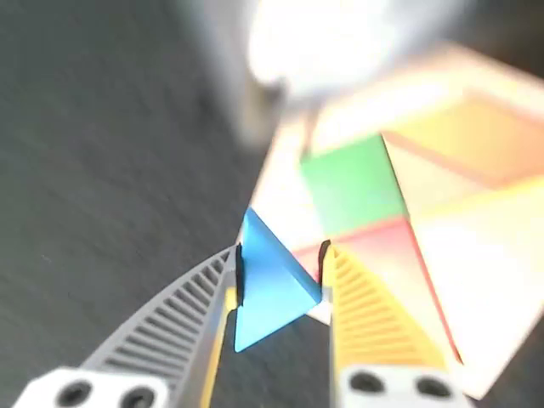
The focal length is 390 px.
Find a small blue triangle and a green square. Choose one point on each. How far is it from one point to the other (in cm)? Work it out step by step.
Small blue triangle: pixel (280, 291), depth: about 12.2 cm
Green square: pixel (352, 180), depth: about 16.0 cm
Difference in the image plane: about 4.8 cm
Depth difference = 16.0 - 12.2 = 3.8 cm
Straight-line distance = sqrt(difference in the image plane^2 + depth difference^2) = sqrt(4.8^2 + 3.8^2) = 6.1 cm
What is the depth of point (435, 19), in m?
0.140
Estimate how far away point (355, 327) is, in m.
0.091
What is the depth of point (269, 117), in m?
0.166
